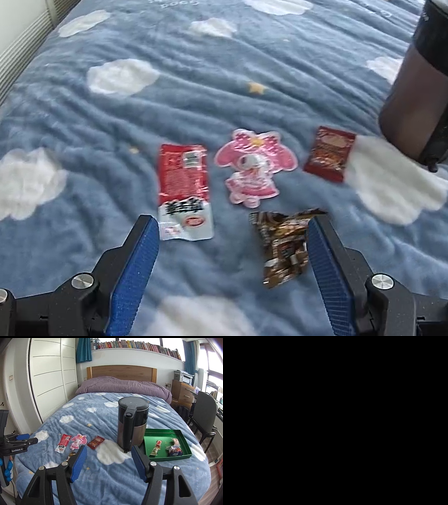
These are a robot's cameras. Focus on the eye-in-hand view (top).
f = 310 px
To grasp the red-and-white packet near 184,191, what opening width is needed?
6.4 cm

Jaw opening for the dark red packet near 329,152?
5.3 cm

